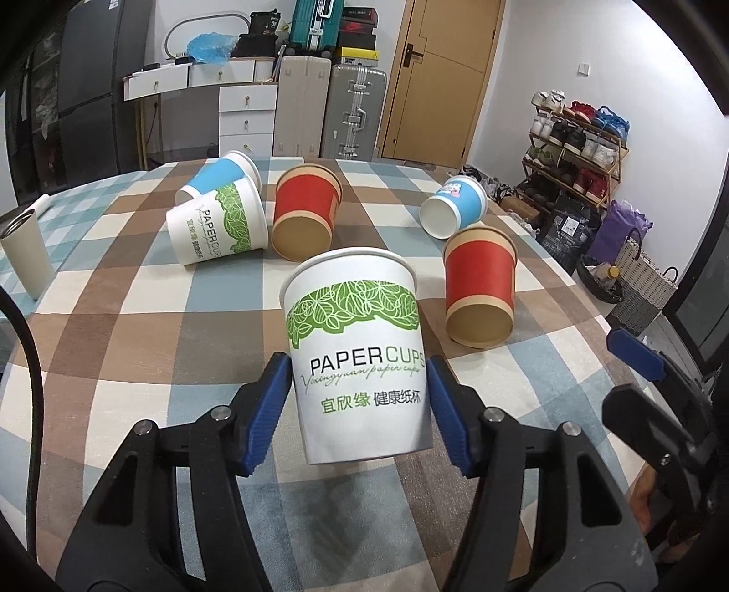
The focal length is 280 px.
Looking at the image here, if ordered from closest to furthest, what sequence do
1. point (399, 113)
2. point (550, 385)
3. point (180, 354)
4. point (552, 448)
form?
point (552, 448) < point (180, 354) < point (550, 385) < point (399, 113)

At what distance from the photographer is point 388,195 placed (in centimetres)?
44.7

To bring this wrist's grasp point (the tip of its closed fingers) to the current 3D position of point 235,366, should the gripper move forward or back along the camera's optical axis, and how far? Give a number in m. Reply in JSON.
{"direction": "forward", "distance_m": 0.045}

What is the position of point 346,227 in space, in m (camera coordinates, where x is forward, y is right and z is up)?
(0.342, -0.013, 0.075)

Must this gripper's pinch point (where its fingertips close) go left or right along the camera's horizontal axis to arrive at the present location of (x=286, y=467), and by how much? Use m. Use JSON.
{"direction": "left", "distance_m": 0.040}

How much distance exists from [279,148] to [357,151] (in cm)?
54.0

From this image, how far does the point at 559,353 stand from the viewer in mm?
242

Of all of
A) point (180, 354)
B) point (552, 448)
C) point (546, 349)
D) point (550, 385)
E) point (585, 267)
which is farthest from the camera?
point (585, 267)

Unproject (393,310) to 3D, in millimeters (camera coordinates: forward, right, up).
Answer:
(116, 15, -9)

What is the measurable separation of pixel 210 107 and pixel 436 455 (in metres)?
2.44

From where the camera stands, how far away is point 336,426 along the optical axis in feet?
0.30

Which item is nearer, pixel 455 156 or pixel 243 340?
pixel 243 340

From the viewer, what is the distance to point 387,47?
183.2cm

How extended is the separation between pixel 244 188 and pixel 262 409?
0.21 meters

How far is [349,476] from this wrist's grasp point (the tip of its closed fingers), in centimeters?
7.6

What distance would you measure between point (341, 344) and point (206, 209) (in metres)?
0.19

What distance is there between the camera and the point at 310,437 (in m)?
0.10

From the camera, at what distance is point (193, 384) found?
0.516 ft

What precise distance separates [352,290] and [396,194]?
38.3 centimetres

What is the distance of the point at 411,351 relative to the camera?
11.1 cm

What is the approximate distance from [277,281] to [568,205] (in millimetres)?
1931

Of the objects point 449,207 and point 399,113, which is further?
point 399,113

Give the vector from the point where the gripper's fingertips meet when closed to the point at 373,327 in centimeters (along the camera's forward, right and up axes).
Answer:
(-2.2, 0.6, 1.9)

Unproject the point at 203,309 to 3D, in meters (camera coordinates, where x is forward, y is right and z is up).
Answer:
(0.206, -0.126, -0.018)

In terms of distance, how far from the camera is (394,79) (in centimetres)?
207.5

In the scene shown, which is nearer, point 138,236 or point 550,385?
point 550,385

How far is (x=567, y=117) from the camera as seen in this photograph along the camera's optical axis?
1.32 metres
